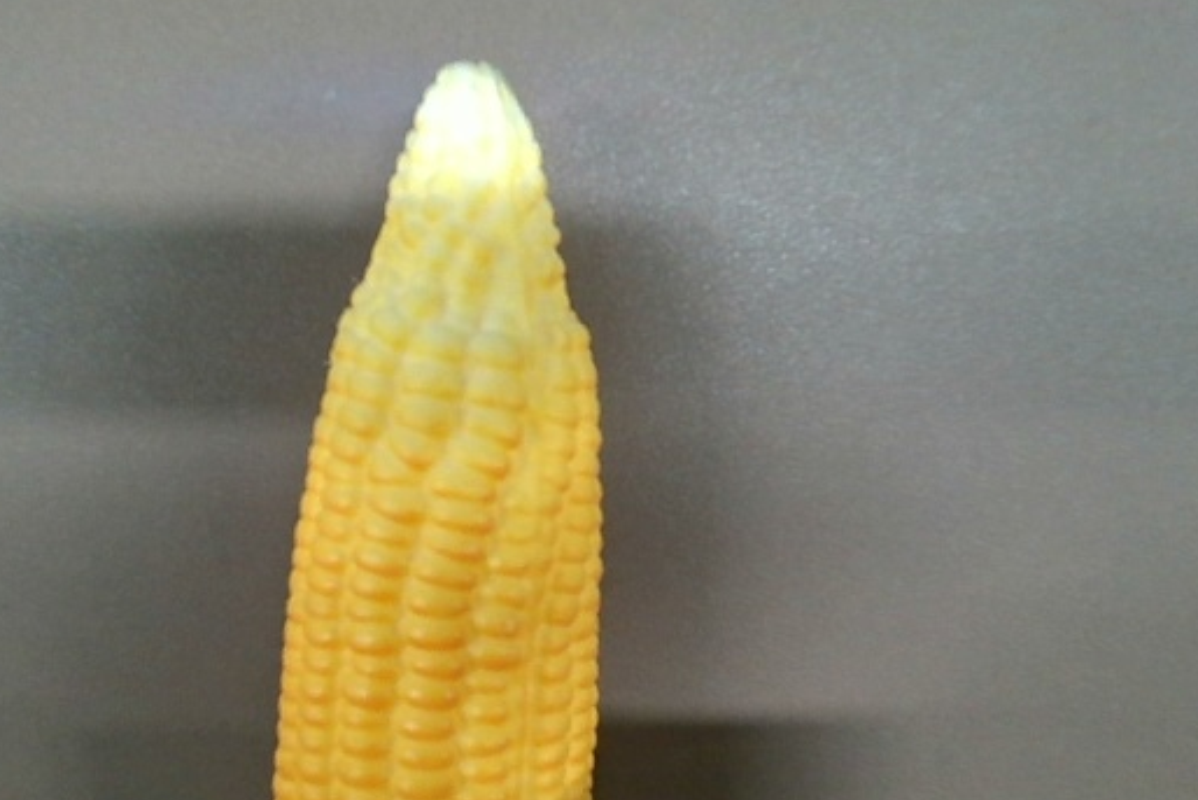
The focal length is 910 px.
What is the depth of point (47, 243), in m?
0.14
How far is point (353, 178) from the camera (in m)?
0.14
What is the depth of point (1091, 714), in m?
0.16
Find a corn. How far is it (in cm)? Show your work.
Pixel: (441, 630)
Edge pixels: (295, 557), (600, 577)
Span in the image = √((600 − 295)² + (577 − 557)²) = 306 px
Physical span ≈ 4.1 cm
Depth = focal length × physical span ÷ span in the image = 910 × 4.1 ÷ 306 = 12.2 cm
